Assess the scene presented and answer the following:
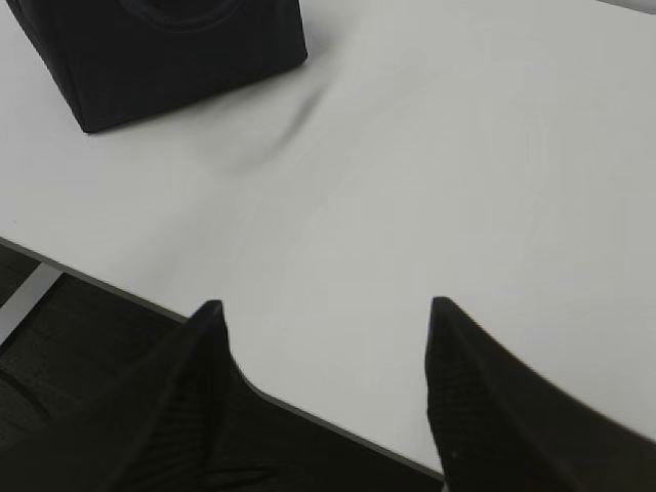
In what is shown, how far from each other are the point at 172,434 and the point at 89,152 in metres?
0.412

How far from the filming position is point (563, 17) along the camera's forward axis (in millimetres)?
595

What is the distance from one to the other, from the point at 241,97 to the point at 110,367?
0.808 m

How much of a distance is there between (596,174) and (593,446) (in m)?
0.449

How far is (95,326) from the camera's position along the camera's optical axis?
1.113 metres

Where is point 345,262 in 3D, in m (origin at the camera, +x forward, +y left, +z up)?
(0.390, -0.012, -0.028)

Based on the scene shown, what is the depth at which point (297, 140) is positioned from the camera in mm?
460

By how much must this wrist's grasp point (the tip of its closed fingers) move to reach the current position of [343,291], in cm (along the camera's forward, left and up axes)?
(25.4, -1.1, -2.3)

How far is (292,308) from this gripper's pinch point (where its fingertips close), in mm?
248

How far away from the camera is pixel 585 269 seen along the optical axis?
399 millimetres

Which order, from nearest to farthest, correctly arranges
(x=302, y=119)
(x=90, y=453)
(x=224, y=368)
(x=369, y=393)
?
(x=90, y=453) → (x=224, y=368) → (x=369, y=393) → (x=302, y=119)

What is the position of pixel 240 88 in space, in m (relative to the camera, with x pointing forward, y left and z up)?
(0.494, 0.088, 0.136)

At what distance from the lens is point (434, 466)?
1.022ft

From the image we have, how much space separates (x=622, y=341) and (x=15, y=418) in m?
1.064

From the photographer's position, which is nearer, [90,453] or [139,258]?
[90,453]

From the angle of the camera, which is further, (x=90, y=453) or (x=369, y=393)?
(x=369, y=393)

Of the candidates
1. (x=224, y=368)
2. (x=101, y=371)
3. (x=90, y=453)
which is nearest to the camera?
(x=90, y=453)

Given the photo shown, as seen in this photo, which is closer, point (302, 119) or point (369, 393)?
point (369, 393)

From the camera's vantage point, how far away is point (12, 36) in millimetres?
512

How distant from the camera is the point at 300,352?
347 mm

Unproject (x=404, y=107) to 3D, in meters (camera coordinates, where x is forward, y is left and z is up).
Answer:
(0.493, -0.073, 0.118)

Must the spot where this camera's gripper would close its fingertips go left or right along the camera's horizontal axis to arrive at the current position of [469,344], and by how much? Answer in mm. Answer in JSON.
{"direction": "right", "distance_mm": 27}

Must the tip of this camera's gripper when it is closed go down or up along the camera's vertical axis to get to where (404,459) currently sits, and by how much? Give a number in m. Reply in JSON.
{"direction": "down", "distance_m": 0.121}

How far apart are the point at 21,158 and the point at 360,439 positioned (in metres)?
0.355

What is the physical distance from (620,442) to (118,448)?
0.212 feet

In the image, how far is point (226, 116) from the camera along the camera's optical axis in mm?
471

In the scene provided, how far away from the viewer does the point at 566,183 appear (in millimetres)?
448
